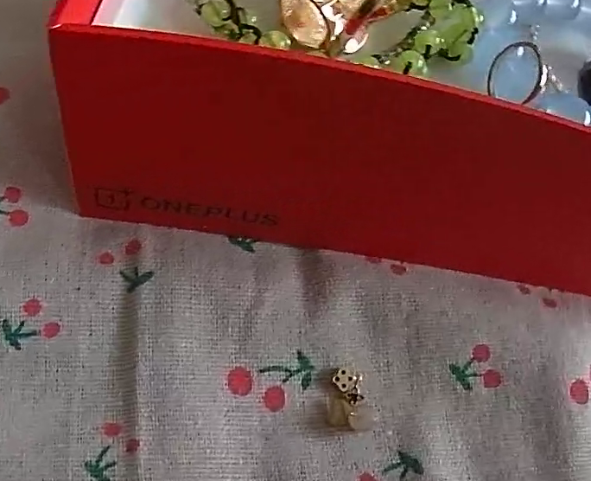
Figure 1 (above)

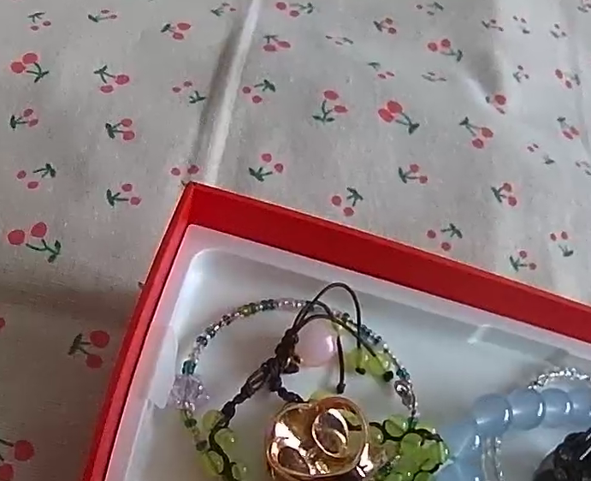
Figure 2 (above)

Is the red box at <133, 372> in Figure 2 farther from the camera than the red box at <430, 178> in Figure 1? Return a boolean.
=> True
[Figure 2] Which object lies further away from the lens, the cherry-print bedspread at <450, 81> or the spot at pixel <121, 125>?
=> cherry-print bedspread at <450, 81>
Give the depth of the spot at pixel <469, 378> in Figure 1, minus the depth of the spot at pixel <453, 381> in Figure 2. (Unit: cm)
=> -3.0
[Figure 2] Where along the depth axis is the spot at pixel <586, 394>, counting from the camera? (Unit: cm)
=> 16.8
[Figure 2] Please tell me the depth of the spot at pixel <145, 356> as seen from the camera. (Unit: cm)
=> 14.6
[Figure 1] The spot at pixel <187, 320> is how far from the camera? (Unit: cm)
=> 13.2
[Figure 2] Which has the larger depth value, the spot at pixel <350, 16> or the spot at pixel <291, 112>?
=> spot at pixel <350, 16>
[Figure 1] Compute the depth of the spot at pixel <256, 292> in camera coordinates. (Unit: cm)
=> 13.9
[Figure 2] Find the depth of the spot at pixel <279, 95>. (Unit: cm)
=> 25.9
